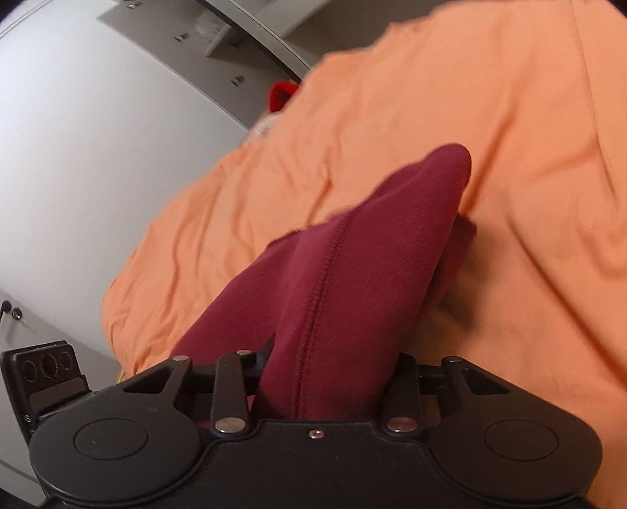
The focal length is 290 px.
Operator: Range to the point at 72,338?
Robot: Somewhere near 103.4 cm.
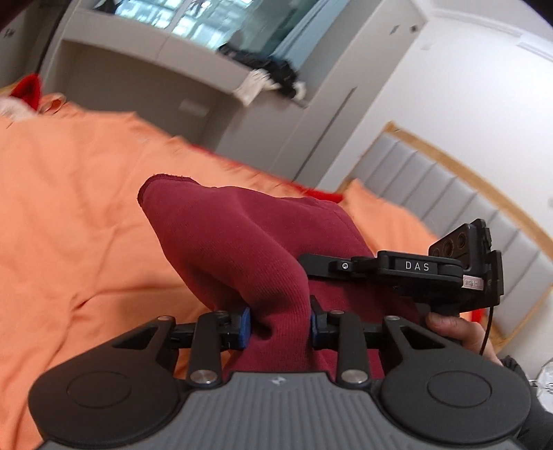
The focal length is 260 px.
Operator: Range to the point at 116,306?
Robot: Somewhere near 24.7 cm.
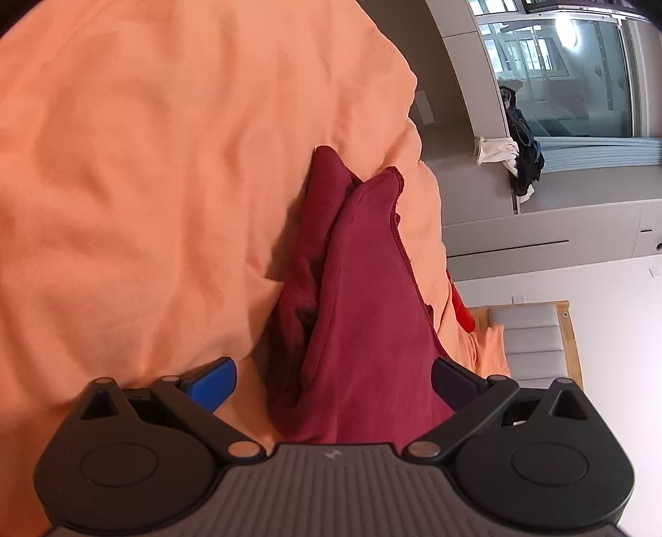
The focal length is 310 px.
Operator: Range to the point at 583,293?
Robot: Somewhere near 162.2 cm.
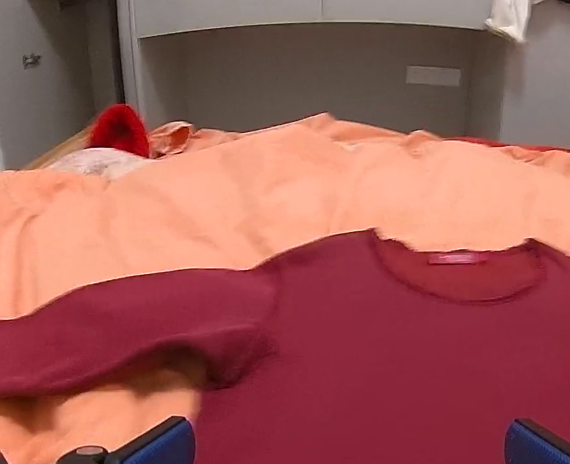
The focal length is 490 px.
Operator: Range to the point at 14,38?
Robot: Somewhere near 162.5 cm.
